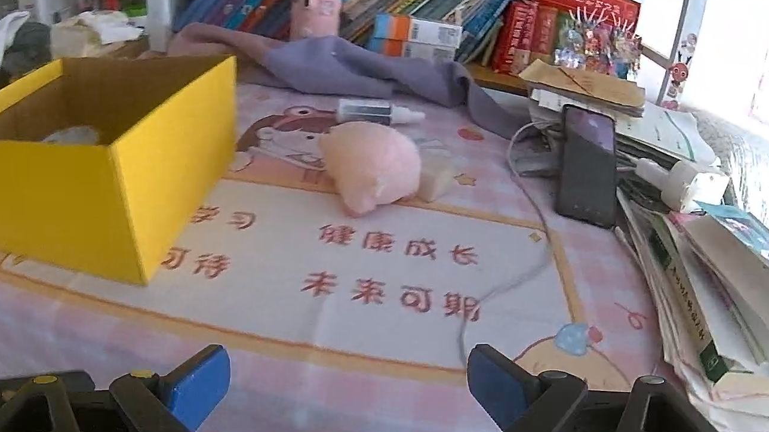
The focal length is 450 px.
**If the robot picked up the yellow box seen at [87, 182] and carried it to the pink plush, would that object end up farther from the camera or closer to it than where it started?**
farther

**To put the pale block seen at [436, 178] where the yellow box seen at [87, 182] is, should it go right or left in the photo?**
left

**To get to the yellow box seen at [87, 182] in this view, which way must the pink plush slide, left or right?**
left

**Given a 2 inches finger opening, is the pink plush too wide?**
yes

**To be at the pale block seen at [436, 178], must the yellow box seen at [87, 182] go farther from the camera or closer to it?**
farther

